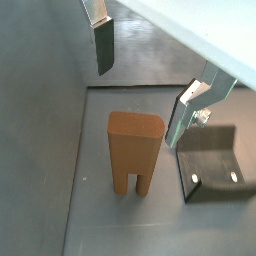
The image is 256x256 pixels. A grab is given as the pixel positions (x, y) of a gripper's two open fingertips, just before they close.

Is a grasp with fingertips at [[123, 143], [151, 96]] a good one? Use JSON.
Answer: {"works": false, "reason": "finger_hits_object"}

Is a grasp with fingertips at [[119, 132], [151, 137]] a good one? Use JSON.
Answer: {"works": false, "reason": "too_narrow"}

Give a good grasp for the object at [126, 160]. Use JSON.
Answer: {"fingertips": [[99, 136], [170, 146]]}

